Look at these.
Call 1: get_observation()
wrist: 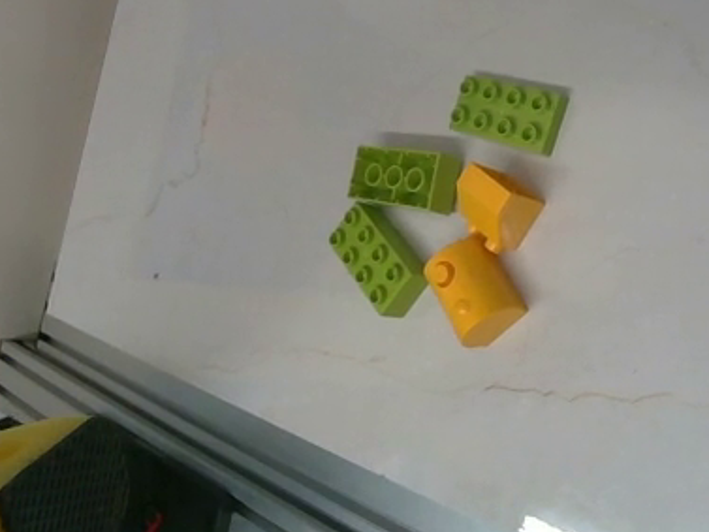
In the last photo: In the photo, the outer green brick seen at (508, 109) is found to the right of the gripper.
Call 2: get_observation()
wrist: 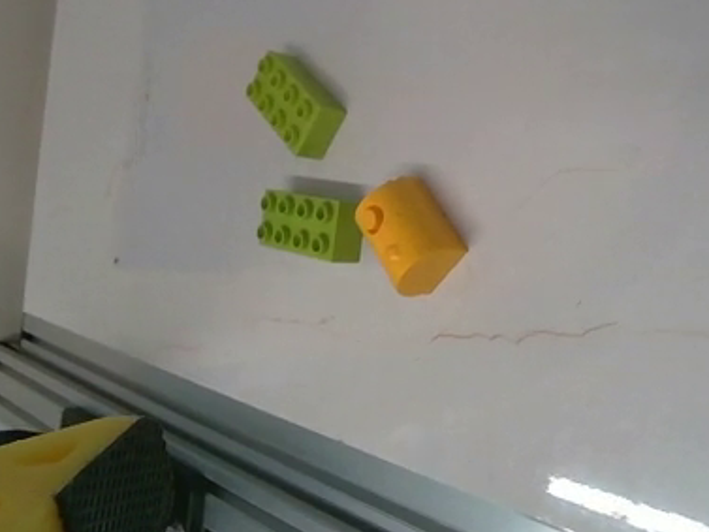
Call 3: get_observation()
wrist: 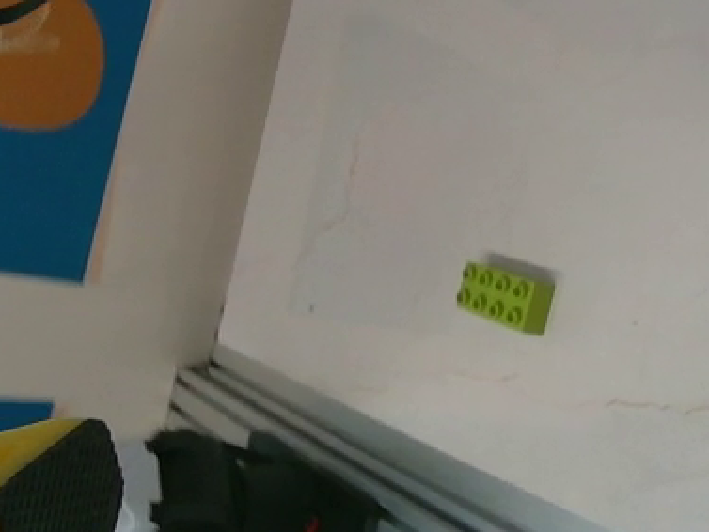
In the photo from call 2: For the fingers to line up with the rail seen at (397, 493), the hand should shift 2.1 cm left.
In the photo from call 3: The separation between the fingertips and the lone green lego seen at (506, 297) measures 36.6 cm.
